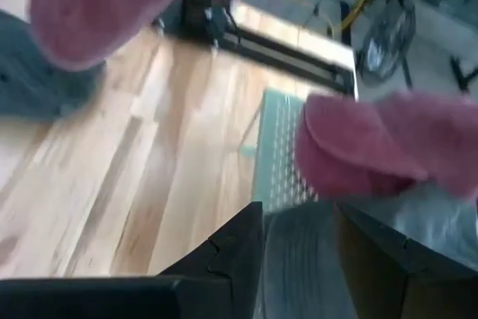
* **the rack at (x=283, y=162) depth:** 0.337 meters
